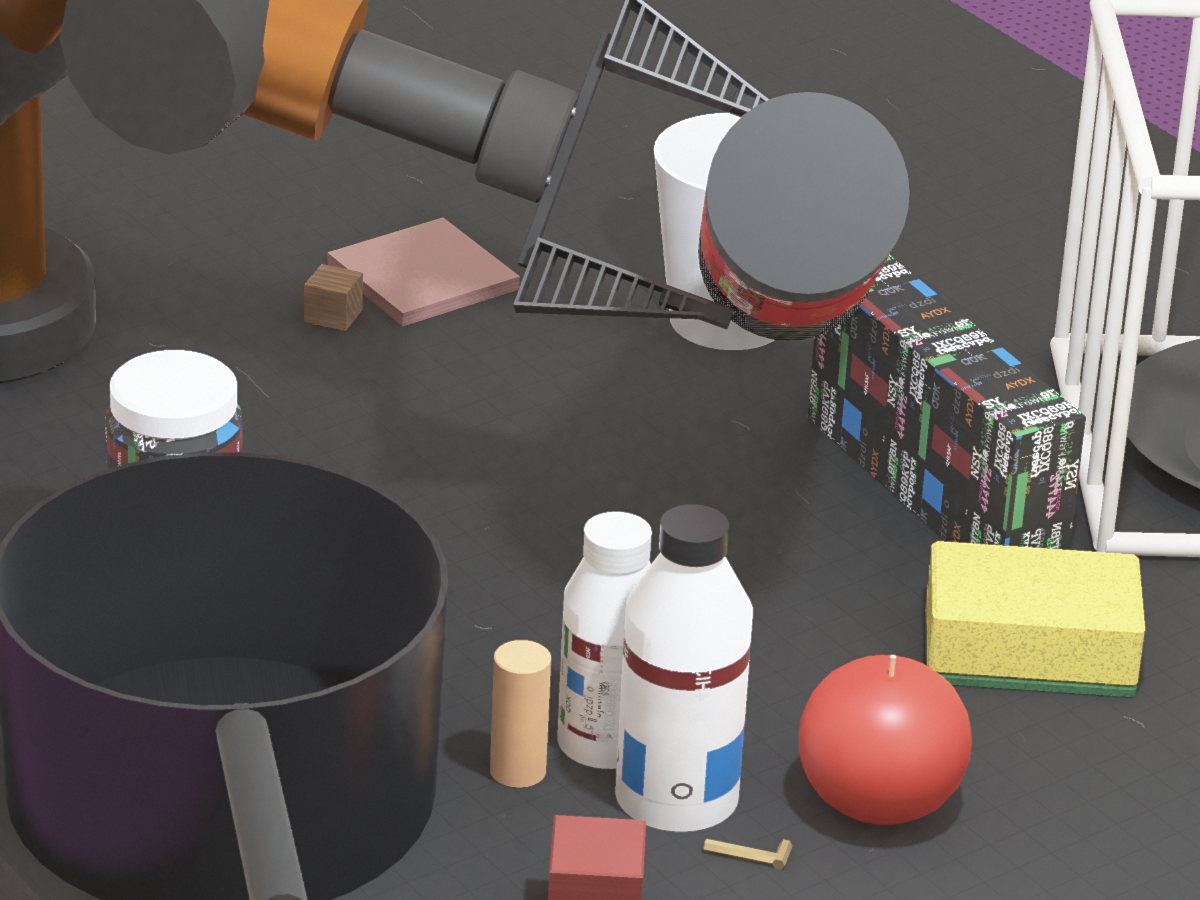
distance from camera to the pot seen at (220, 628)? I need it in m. Roughly 1.99 m.
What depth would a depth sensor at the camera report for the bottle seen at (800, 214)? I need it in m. Its depth is about 1.84 m.
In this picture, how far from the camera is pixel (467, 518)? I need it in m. About 2.11 m.
